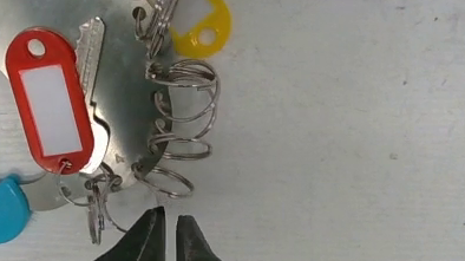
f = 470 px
Taking image rows numbered from the bottom, is the row of the yellow tag near (202, 23) minus the row of the red tag near (41, 66) negative or positive?
positive
If the hand sits mid-frame, which side of it, right or left, has more room to spare because of the red tag near (41, 66)?
right
To move the view from the yellow tag near (202, 23) over to the red tag near (41, 66), should the camera pan left or right?
left
